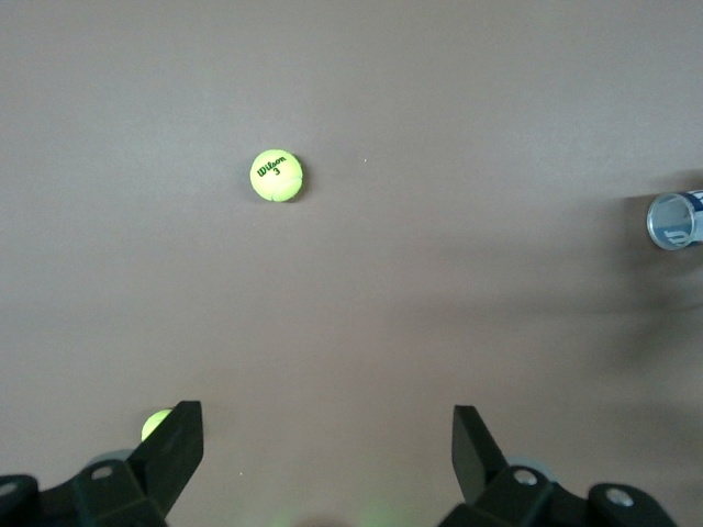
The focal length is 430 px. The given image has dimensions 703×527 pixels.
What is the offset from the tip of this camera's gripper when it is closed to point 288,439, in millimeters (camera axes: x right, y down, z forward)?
(-96, 213, 515)

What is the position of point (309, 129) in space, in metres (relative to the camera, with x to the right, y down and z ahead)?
(-0.064, -0.196, 0.598)

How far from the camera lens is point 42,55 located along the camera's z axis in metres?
0.584

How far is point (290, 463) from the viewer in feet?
2.254

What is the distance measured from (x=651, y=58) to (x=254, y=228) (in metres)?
0.601

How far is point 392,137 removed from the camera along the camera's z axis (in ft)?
1.964

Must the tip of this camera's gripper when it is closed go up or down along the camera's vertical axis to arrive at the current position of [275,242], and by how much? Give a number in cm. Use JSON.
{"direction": "up", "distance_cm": 10.1}

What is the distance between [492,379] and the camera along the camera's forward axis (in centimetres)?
65.8

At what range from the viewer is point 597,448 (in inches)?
26.64

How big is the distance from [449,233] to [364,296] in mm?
157

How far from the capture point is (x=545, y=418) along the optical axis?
0.669 metres

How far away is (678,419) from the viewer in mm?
667

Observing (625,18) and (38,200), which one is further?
(38,200)

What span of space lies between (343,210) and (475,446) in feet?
1.693

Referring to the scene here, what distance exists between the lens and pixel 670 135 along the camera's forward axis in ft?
1.955

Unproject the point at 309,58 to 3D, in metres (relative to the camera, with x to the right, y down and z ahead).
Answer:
(-0.063, -0.288, 0.582)

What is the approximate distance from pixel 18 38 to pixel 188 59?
23.2 centimetres

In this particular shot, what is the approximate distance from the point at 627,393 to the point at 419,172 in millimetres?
476

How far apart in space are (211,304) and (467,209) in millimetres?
405

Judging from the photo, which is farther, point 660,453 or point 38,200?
point 660,453

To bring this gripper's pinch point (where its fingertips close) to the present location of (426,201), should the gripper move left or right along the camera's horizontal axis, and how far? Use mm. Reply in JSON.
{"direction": "right", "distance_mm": 114}

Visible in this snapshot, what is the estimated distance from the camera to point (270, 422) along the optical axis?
674 mm

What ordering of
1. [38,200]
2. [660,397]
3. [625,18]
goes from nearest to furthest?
[625,18], [38,200], [660,397]

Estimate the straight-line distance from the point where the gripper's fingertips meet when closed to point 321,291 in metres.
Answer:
0.476

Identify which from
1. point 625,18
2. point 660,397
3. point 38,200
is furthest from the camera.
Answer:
point 660,397

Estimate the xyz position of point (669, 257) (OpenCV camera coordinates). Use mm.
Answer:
(466, -16, 625)
